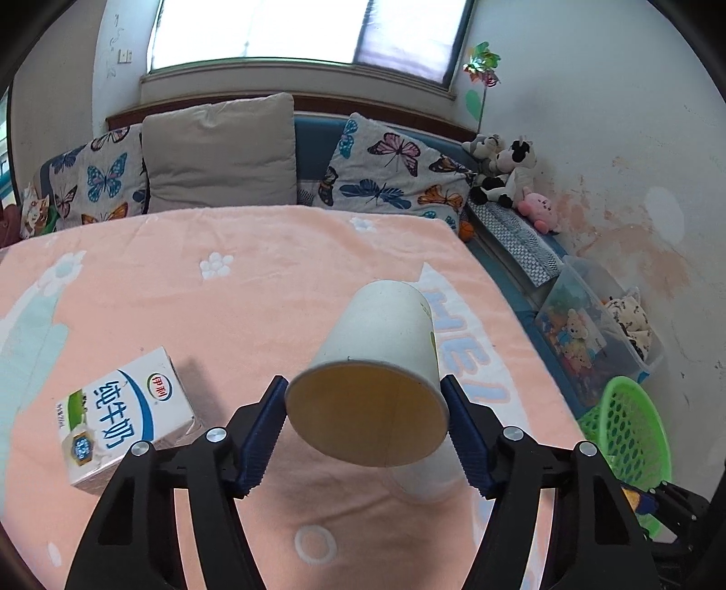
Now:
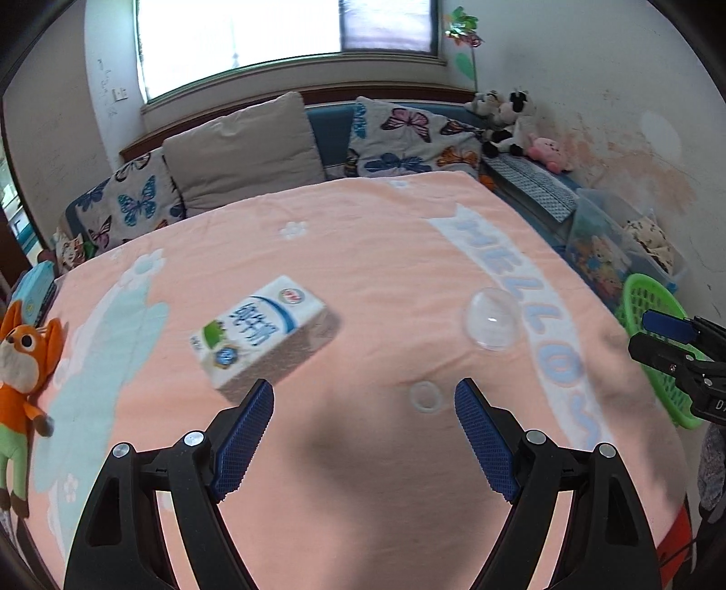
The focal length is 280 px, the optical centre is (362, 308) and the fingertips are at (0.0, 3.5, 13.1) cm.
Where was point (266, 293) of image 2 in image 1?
[135, 371]
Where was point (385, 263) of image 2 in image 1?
[308, 342]
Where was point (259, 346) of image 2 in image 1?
[112, 450]
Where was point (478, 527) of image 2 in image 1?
out of view
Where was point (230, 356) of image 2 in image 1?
[85, 449]
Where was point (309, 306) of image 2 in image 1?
[174, 410]
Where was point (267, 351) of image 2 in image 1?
[118, 460]
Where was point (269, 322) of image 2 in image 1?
[127, 419]
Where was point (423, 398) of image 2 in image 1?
[312, 547]
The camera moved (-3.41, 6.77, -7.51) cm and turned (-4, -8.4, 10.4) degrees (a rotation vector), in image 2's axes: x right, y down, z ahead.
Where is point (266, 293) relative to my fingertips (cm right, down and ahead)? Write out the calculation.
Match in image 1: (135, 371)
Lens distortion: too large to triangulate
Estimated depth ≈ 23.1 cm
Right of the camera ≈ -8.3 cm
Down from the camera ≈ -1.3 cm
Offset = (right, down, depth) - fingertips = (-8.3, -1.3, 23.1) - (0.0, 3.5, 13.1) = (-8.3, -4.8, 10.0) cm
Would closing now pinch that exact spot? no
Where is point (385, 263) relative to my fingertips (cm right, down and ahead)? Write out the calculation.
Match in image 1: (308, 342)
Lens distortion: small
Without the rotation = (308, 342) rotated by (4, 8.4, -10.4) degrees = (355, 327)
Shift in y = 327 - 263 = 64 px
Pixels from centre = 327 - 308 = 19 px
Depth = (focal length * move down - pixels from centre * move ahead) / shift = (280 * 6.77 - 19 * (-7.51)) / 64 = (1895.6 - (-142.69)) / 64 = 2038.29 / 64 = 31.8 cm
Right of the camera = (x - centre x) * depth / focal length = (385 - 362) * 31.8 / 280 = 2.6 cm
Down from the camera = (y - centre y) * depth / focal length = (263 - 308) * 31.8 / 280 = -5.1 cm
Offset = (right, down, depth) - fingertips = (2.6, -5.1, 31.8) - (0.0, 3.5, 13.1) = (2.6, -8.6, 18.7) cm
Would closing now pinch that exact spot? no
